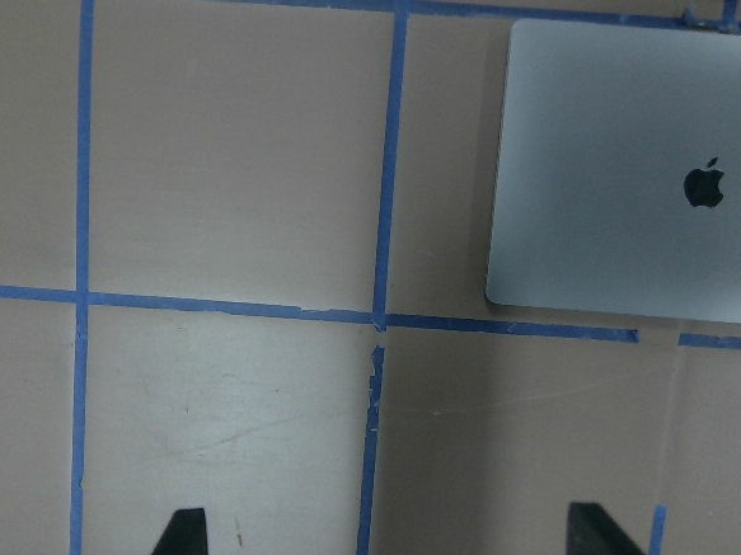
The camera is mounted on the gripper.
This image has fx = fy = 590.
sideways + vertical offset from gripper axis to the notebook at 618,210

19.8 centimeters to the right, then 9.8 centimeters up.

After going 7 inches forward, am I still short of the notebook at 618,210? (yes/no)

Yes

